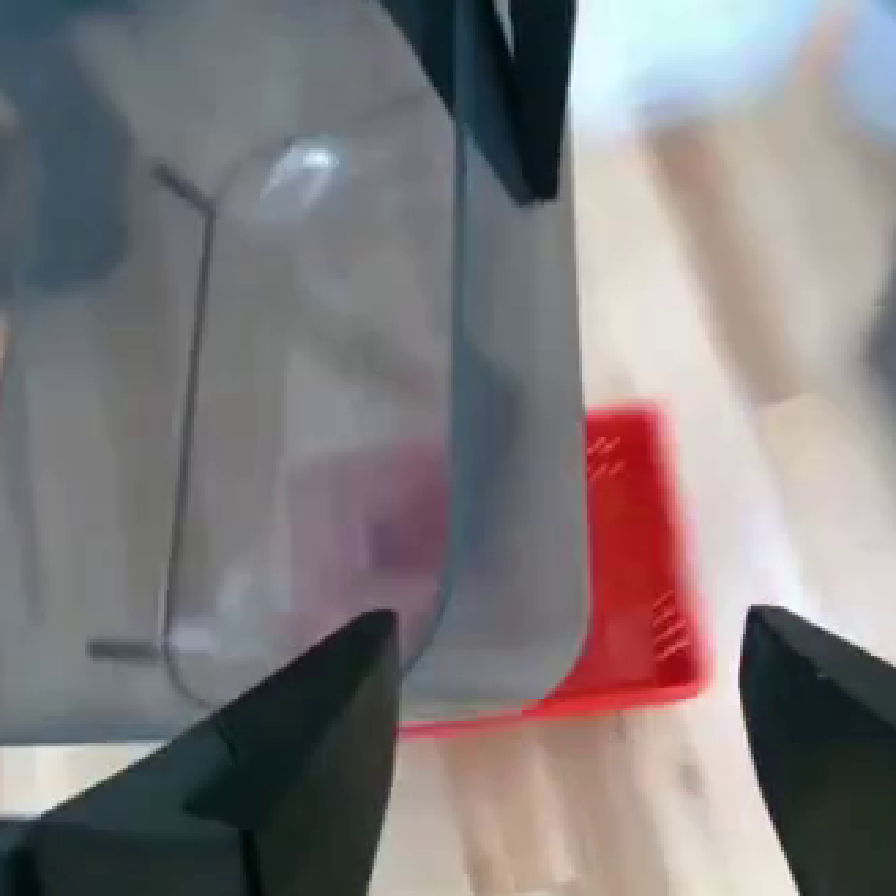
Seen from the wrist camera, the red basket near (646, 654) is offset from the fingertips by two inches right.
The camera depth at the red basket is fifteen inches.
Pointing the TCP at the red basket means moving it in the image down.
